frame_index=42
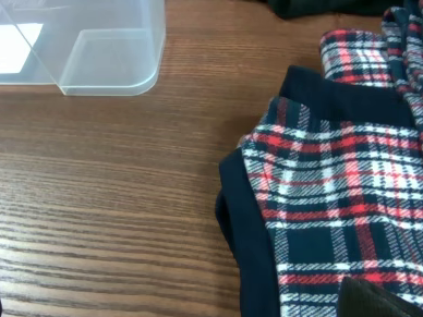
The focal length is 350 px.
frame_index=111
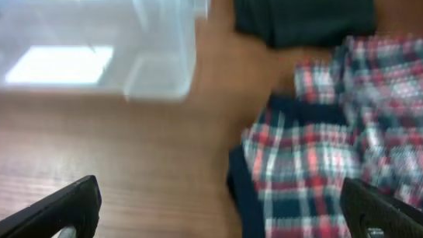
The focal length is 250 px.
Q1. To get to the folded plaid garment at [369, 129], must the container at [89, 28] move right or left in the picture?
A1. Right

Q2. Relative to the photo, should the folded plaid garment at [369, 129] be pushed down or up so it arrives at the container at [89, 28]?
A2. Up

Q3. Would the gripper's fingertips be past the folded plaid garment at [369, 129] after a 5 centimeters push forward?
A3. No

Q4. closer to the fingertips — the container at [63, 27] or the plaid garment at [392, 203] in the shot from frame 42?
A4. The plaid garment

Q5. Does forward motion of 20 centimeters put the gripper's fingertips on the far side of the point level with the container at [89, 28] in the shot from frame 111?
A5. Yes

